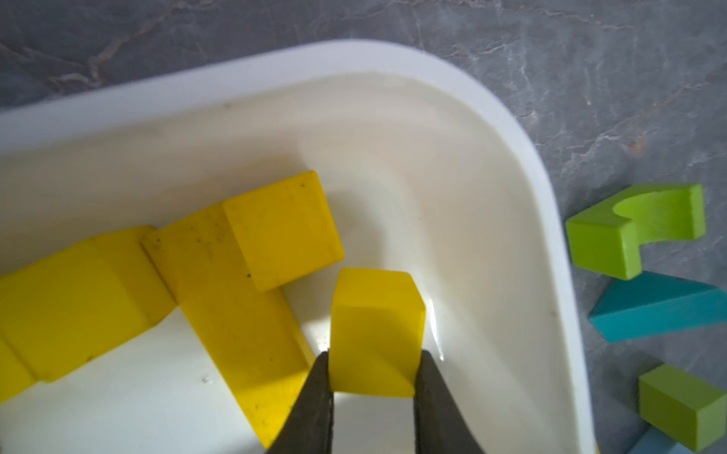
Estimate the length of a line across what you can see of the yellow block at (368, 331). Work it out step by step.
Physical span ≈ 2.8 cm
Endpoints: (331, 329), (422, 336)
Span in pixels = √((422 - 331)² + (336 - 329)²) = 91 px
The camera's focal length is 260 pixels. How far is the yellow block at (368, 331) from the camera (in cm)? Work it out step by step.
Depth = focal length × physical span / span in pixels = 260 × 2.8 / 91 = 8.0 cm
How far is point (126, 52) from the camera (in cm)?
9.4
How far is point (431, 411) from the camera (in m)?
0.068
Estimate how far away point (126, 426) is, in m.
0.105
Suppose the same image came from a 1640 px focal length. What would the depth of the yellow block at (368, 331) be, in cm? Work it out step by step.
Depth = focal length × physical span / span in pixels = 1640 × 2.8 / 91 = 50.5 cm
